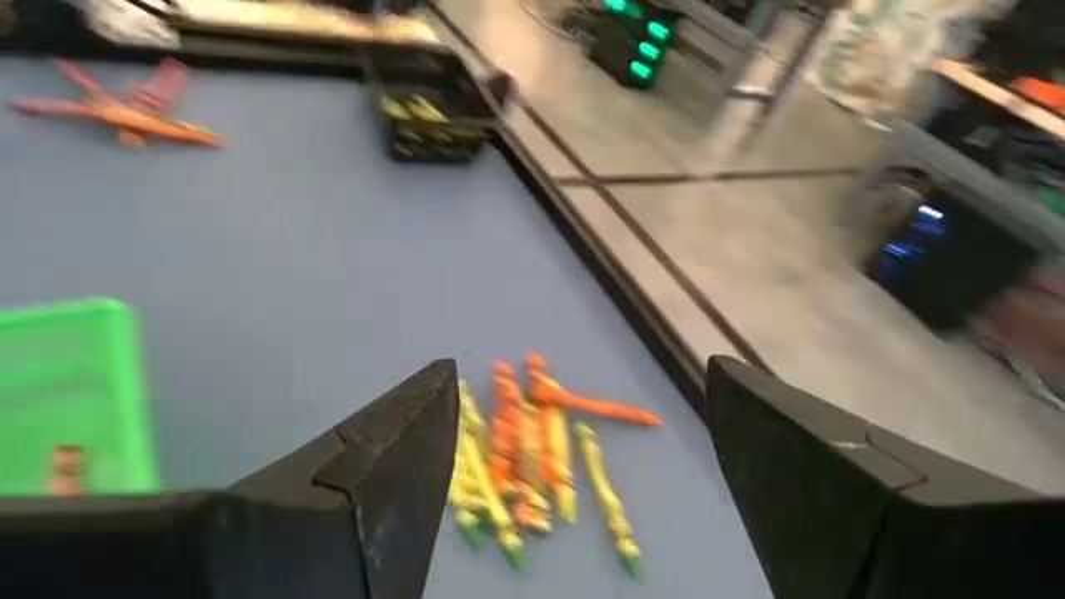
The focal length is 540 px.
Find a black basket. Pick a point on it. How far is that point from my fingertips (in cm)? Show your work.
Where the fingertips would meet: pixel (583, 388), depth ≈ 10.9 cm
Black basket: pixel (430, 102), depth ≈ 57.0 cm
Ahead = object depth − fingertip depth = 57.0 − 10.9 = 46.1 cm
Right of the fingertips ≈ -11.7 cm
Down from the fingertips ≈ -22.4 cm
Distance = √(ahead² + right² + down²) = √(46.1² + (-11.7)² + (-22.4)²) = 52.6 cm
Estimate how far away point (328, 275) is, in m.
0.37
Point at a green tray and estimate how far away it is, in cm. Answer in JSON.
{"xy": [72, 383], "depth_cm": 25.2}
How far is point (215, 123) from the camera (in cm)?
45.4
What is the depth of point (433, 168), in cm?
50.3
